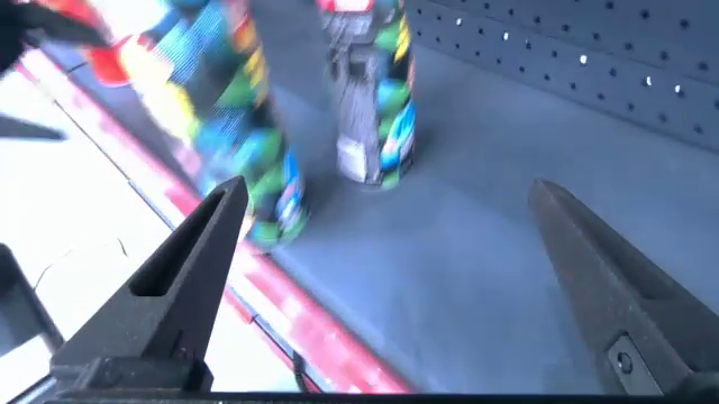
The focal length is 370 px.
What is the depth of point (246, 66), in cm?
16.9
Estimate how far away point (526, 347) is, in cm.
21.1
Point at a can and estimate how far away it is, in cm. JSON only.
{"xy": [371, 63], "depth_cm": 20.5}
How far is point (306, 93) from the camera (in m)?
0.38
